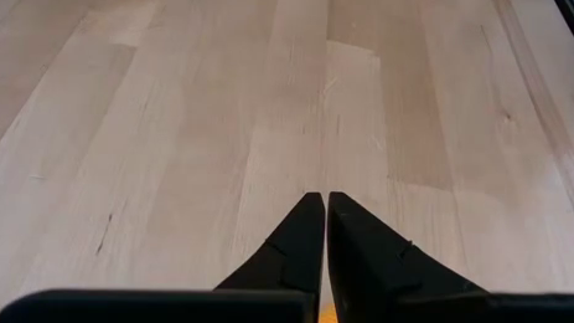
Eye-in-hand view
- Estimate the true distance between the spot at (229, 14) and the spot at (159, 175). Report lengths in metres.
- The vector from the spot at (229, 14) to the spot at (159, 175) has a length of 0.166 metres.
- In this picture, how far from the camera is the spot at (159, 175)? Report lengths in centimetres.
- From where the picture was taken, the spot at (159, 175) is about 23.8 centimetres away.
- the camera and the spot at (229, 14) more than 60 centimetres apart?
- No
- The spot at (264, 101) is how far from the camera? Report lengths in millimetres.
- The depth of the spot at (264, 101) is 287 millimetres.
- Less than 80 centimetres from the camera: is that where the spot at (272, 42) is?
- Yes
